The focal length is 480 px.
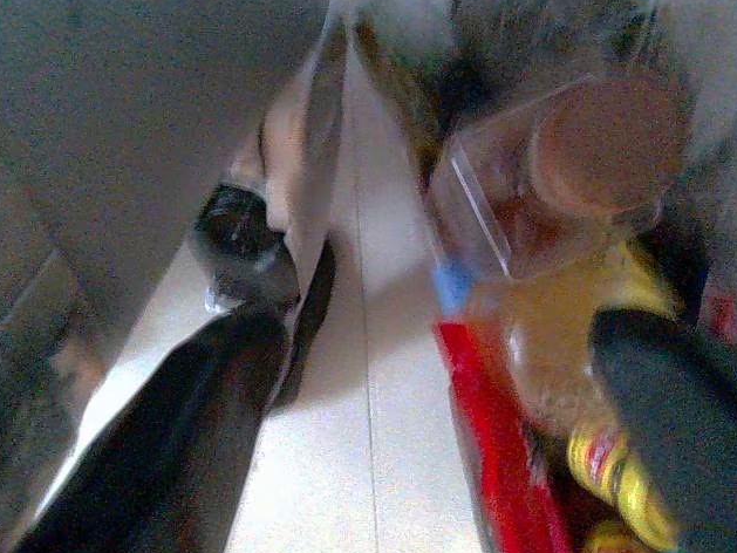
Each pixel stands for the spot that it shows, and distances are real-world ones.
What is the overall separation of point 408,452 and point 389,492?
4.9 centimetres

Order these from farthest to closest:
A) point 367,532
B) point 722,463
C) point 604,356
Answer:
point 367,532 > point 604,356 > point 722,463

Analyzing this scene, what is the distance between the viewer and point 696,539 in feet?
0.235

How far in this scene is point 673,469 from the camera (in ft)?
0.248

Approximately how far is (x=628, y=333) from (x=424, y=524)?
0.508 m

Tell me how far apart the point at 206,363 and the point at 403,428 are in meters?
0.485

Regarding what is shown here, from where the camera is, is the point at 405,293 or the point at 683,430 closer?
the point at 683,430

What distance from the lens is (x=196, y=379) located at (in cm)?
6.9

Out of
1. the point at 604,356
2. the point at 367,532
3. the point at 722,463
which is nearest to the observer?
the point at 722,463

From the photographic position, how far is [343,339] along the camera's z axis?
21.35 inches

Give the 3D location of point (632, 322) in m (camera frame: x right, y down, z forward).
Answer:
(0.050, 0.009, 0.090)

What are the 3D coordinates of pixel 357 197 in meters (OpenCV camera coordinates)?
(-0.012, -0.090, 0.539)

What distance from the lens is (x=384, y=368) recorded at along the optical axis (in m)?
0.535

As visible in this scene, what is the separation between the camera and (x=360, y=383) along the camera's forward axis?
54.1 centimetres

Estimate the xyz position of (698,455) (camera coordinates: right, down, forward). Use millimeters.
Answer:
(49, 27, 71)

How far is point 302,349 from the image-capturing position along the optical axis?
1.790 feet

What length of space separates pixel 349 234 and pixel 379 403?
194mm

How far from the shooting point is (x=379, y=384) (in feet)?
1.759

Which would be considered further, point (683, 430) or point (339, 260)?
point (339, 260)

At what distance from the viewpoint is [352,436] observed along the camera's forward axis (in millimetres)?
542

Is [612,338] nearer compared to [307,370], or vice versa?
[612,338]

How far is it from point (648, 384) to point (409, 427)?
46.9cm

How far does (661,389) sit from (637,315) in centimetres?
1.8
